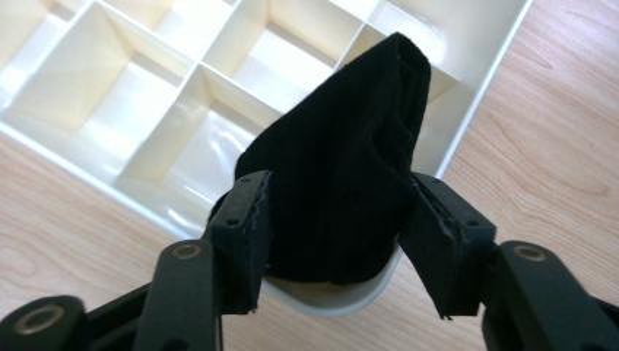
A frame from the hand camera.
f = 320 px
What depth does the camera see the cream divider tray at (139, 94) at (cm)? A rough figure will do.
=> Seen from the camera, the cream divider tray at (139, 94) lies at a depth of 19 centimeters.
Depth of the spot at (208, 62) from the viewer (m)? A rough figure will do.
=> The range from the camera to the spot at (208, 62) is 0.16 meters.
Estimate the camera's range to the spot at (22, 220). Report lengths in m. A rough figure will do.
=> The depth of the spot at (22, 220) is 0.18 meters.
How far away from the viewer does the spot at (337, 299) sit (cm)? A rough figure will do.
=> From the viewpoint of this photo, the spot at (337, 299) is 10 centimeters away.
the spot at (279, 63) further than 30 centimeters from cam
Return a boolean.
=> false
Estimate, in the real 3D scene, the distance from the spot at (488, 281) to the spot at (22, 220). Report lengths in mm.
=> As the crow flies, the spot at (488, 281) to the spot at (22, 220) is 228 millimeters.
